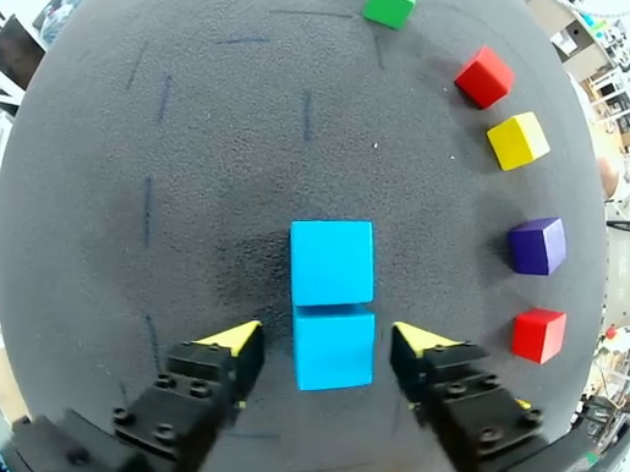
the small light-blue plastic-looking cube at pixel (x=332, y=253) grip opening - 3 cm
